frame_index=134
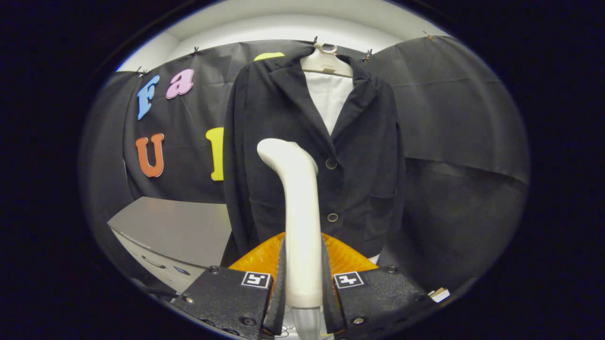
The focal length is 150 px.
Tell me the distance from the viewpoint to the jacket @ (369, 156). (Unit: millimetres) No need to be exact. Approx. 305 mm
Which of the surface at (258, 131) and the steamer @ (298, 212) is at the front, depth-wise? The steamer @ (298, 212)
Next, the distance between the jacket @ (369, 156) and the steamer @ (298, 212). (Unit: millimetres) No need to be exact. Approx. 245 mm
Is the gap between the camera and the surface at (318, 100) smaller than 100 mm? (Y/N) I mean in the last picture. N
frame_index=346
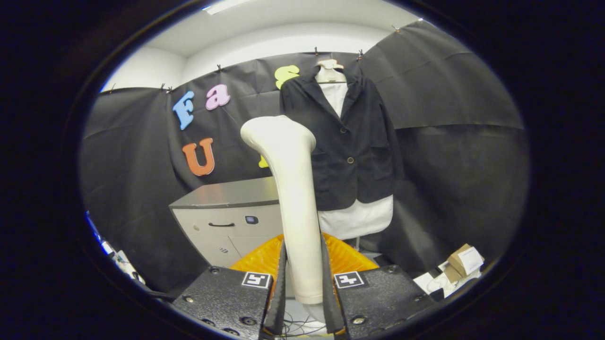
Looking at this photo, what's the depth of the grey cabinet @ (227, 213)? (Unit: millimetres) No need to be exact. Approx. 457 mm
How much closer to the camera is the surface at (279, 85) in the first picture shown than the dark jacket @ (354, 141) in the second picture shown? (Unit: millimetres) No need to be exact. 286 mm
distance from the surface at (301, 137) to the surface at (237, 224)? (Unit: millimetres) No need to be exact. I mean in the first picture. Approx. 258 mm
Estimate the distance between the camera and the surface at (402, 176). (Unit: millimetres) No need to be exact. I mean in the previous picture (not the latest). Approx. 369 mm
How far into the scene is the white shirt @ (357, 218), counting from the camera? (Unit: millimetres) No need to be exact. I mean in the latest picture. Approx. 565 mm
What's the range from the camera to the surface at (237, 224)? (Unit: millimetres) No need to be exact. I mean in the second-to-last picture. Approx. 302 mm
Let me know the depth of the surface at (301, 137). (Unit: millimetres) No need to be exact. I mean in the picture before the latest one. Approx. 270 mm
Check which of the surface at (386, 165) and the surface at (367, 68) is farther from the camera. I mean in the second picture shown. The surface at (367, 68)
